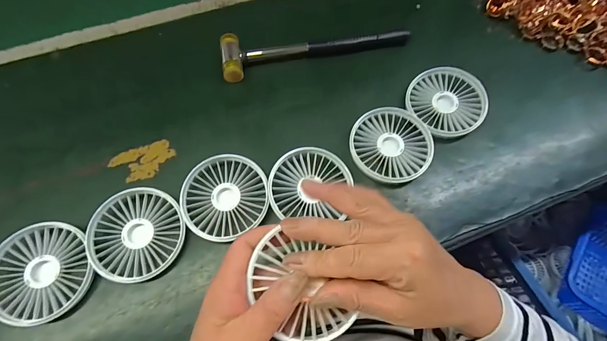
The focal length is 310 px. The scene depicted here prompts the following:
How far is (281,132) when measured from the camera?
1.176 feet

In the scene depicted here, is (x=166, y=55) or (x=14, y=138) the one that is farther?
(x=166, y=55)

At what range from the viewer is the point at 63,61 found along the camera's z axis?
0.393 meters

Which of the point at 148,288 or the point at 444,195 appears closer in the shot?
the point at 148,288

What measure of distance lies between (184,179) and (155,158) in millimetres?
57

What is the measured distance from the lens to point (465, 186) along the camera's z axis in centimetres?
33.2

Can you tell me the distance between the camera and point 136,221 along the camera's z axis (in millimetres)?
305

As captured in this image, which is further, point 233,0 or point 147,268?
point 233,0

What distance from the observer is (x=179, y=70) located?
0.404 m

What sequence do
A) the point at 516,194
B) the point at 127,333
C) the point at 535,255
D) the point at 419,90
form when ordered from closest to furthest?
the point at 127,333 < the point at 516,194 < the point at 419,90 < the point at 535,255

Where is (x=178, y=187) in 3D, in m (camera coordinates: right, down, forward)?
(-0.128, 0.018, 0.316)

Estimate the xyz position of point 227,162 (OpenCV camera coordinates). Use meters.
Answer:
(-0.082, -0.009, 0.331)

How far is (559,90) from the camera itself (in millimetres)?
380

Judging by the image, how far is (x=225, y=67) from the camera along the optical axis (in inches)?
14.56

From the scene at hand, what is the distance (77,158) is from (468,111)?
444 mm

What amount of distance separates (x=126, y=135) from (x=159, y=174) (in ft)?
0.232

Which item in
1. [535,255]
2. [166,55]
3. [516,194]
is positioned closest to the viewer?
[516,194]

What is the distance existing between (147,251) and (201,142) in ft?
0.425

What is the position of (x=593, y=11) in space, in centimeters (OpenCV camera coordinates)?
(37.4, -20.6, 39.7)

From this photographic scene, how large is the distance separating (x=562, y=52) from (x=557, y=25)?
36 mm

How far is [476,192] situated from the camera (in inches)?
13.00

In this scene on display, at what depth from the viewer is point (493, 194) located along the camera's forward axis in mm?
329

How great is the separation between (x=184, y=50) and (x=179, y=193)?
0.210 metres
